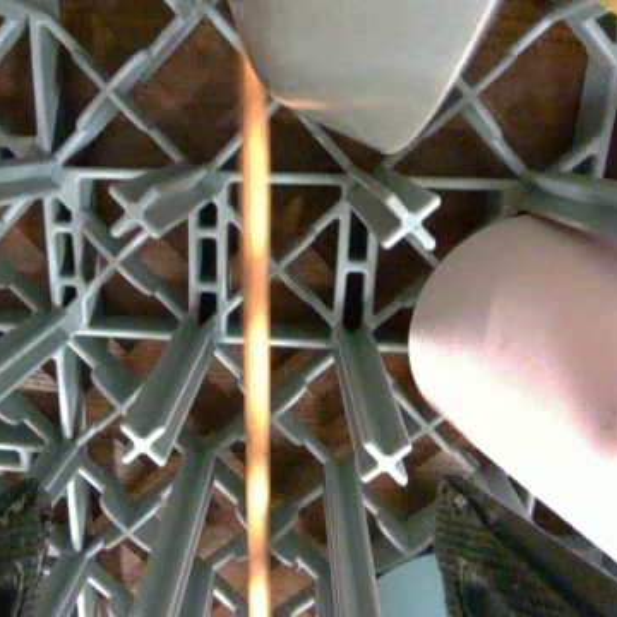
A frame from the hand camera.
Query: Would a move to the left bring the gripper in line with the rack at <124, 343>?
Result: Yes
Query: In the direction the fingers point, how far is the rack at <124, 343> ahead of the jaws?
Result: Approximately 4.3 inches
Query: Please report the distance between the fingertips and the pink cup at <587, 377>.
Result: Approximately 2.8 inches
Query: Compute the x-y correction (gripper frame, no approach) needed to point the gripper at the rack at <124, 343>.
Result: 1.7 inches left, 1.2 inches down
